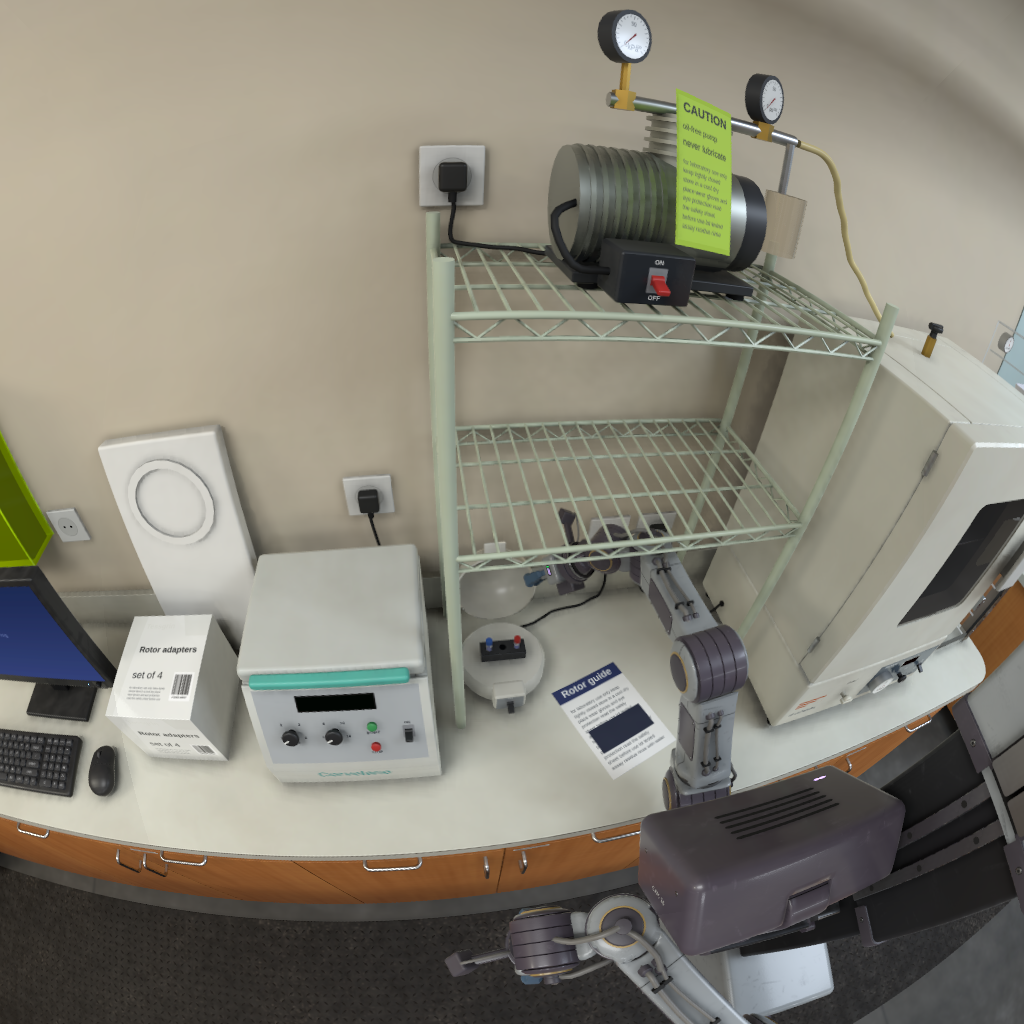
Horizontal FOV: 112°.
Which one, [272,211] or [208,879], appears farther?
[208,879]

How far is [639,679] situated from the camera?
3.263 ft

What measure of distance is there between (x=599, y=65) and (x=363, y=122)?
31.1 centimetres

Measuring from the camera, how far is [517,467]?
3.016 feet

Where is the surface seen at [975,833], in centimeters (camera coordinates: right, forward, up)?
(28.4, 18.7, -19.7)

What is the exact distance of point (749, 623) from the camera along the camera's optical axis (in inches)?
32.85

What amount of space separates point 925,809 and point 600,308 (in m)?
0.485

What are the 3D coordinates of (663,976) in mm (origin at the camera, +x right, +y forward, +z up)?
(128, 308, -392)

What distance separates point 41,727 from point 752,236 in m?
1.513

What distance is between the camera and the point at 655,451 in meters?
0.947

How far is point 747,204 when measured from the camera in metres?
0.439

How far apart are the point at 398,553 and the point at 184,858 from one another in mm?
870

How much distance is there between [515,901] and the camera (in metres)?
1.457

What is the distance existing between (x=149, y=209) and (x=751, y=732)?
4.391 feet

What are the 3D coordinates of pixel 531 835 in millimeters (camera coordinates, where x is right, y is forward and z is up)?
(32, 753, -533)

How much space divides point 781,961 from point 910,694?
0.801 metres

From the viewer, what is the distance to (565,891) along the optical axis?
1.489 metres

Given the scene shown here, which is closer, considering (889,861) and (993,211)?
(889,861)

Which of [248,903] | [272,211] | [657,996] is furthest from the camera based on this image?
[248,903]

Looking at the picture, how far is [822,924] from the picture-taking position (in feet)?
1.061

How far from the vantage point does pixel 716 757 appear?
2.016 feet

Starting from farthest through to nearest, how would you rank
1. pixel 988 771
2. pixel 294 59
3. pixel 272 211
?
pixel 272 211 → pixel 294 59 → pixel 988 771

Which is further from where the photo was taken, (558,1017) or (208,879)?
(558,1017)
